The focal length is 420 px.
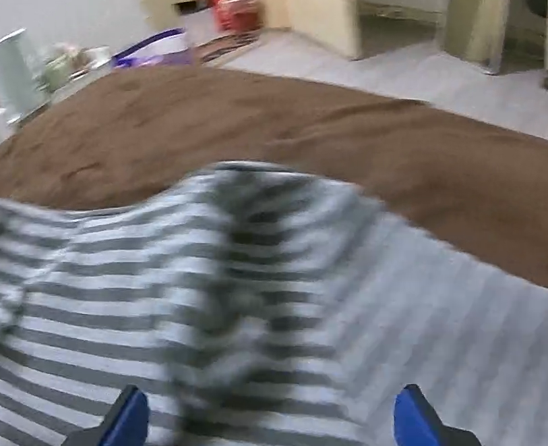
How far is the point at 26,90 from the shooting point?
110.0cm

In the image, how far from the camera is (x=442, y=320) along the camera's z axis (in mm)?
204

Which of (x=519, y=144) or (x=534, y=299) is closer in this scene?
(x=534, y=299)

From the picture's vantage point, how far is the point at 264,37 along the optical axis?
7.452 ft

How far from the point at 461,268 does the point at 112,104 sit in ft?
1.736

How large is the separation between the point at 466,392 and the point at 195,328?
0.457 feet

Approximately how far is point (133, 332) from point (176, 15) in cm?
186.1

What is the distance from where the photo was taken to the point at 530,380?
169 millimetres

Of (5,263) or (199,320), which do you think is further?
(5,263)

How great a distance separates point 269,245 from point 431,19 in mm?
2074

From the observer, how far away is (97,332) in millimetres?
214

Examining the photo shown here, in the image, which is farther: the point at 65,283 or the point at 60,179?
the point at 60,179

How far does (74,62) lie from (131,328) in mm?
1369

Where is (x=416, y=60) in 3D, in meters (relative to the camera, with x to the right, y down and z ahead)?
(0.607, -0.719, 1.636)

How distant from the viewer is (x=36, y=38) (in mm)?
1283

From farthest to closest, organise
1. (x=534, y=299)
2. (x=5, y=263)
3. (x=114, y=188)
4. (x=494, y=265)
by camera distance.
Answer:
(x=114, y=188)
(x=5, y=263)
(x=494, y=265)
(x=534, y=299)

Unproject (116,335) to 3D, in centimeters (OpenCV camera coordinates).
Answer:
(-8.6, 5.9, 20.9)

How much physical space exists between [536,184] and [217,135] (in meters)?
0.306

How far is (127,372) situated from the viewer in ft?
0.632

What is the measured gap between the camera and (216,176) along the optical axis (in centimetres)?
26.9

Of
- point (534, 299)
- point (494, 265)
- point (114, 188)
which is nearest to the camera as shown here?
point (534, 299)

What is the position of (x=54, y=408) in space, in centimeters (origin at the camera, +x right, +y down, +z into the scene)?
(-11.9, 9.6, 18.4)

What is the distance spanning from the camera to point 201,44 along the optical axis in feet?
7.983
